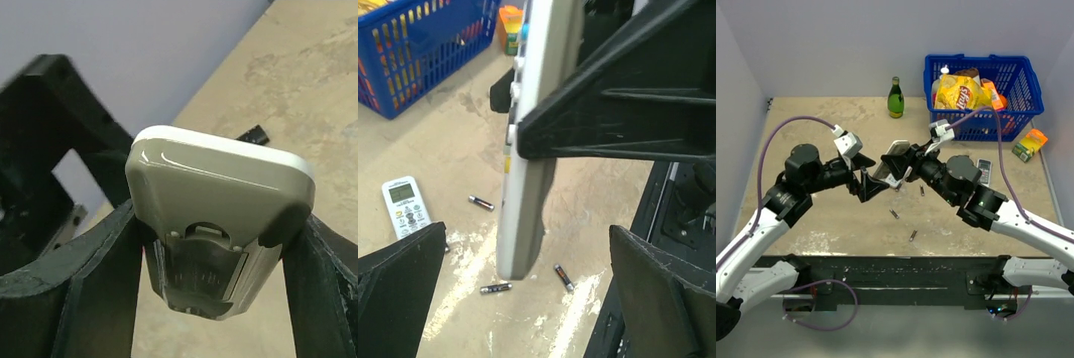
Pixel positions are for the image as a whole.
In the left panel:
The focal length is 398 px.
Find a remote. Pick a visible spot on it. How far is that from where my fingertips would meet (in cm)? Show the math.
Where the fingertips would meet: at (213, 208), depth ≈ 14.9 cm
Remote: at (220, 176), depth ≈ 9.8 cm
Ahead = object depth - fingertip depth = 9.8 - 14.9 = -5.1 cm
Right of the fingertips ≈ 0.2 cm
Down from the fingertips ≈ -1.4 cm
Straight-line distance = √(ahead² + right² + down²) = √((-5.1)² + 0.2² + (-1.4)²) = 5.3 cm
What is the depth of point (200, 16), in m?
0.793
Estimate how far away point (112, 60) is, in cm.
69.7
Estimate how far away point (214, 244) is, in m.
0.120
